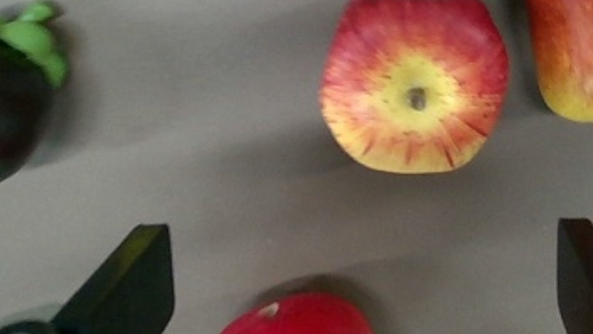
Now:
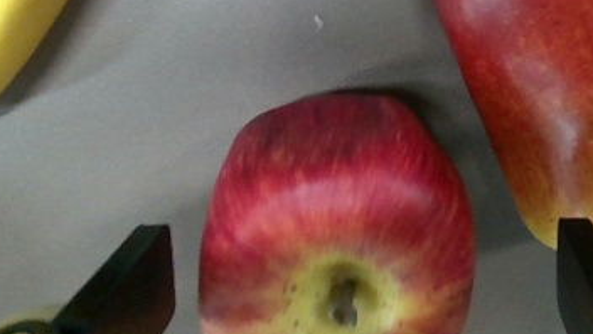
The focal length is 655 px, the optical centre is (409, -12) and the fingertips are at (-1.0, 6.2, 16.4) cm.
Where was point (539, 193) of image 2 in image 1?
[561, 70]
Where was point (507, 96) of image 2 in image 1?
out of view
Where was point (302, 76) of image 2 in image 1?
out of view
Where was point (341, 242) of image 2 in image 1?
[426, 50]
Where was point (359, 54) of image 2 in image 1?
out of view
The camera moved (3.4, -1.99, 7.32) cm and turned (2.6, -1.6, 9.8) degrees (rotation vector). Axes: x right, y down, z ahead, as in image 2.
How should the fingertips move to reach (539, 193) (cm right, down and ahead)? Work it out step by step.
In image 1: (561, 70)
Lens distortion: small
With the camera's turn undone = (561, 70) rotated by (-2.6, 1.6, -9.8) degrees = (596, 72)
Shift in y = 72 − 193 = -121 px
Pixels from centre = 72 − (-12) = 84 px
Depth = (focal length × move down − pixels from centre × move ahead) / shift = (655 × (-1.99) − 84 × 7.32) / (-121) = (-1303.45 − 614.88) / (-121) = -1918.33 / (-121) = 15.9 cm
Right of the camera = (x − centre x) × depth / focal length = (539 − 409) × 15.9 / 655 = 3.2 cm
Down from the camera = (y − centre y) × depth / focal length = (193 − (-12)) × 15.9 / 655 = 5.0 cm
From the fingertips = (right, down, depth) − fingertips = (3.2, 5.0, 15.9) − (-1.0, 6.2, 16.4) = (4.2, -1.2, -0.5) cm
Between the fingers? maybe
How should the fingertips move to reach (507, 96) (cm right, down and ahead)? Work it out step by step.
In image 1: out of view, so can't triangulate
Depth by eye ≈ 14.6 cm
Right of the camera = (x − centre x) × depth / focal length = (507 − 409) × 14.6 / 655 = 2.2 cm
Down from the camera = (y − centre y) × depth / focal length = (96 − (-12)) × 14.6 / 655 = 2.4 cm
From the fingertips = (right, down, depth) − fingertips = (2.2, 2.4, 14.6) − (-1.0, 6.2, 16.4) = (3.2, -3.8, -1.8) cm
Between the fingers? no
